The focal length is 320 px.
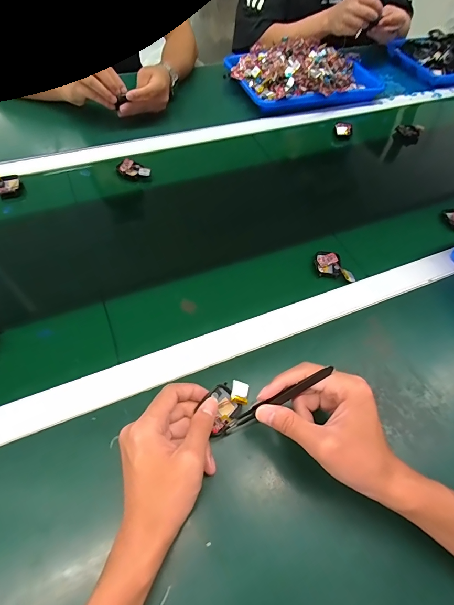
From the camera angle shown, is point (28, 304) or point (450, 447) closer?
point (450, 447)

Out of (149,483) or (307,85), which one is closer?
(149,483)

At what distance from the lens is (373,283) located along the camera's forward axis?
529 millimetres

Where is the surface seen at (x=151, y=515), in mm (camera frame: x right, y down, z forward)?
(-58, 164, 249)

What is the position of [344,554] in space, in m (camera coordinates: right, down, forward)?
(0.112, 0.239, 0.306)

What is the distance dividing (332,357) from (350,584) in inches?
8.48

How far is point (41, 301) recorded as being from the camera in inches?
33.00

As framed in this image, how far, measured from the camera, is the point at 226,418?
0.327 metres

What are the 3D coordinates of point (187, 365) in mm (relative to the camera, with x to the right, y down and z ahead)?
(-62, 99, 508)

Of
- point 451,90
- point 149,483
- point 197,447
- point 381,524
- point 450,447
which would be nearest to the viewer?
point 149,483

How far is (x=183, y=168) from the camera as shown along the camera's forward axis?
0.737m

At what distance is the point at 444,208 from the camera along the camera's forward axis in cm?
56.4

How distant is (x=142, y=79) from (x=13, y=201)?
1.130ft

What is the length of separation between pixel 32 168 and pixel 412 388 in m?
0.665

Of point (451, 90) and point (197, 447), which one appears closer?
point (197, 447)

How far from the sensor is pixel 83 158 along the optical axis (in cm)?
58.2

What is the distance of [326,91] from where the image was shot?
70.8cm

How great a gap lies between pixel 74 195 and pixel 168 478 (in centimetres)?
48.0

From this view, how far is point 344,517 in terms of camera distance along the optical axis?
323 mm

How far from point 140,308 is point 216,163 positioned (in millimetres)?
447

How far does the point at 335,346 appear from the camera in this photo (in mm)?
404

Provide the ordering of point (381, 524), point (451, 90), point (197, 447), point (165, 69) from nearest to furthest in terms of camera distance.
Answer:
point (197, 447) < point (381, 524) < point (165, 69) < point (451, 90)

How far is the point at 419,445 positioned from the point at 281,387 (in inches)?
7.40
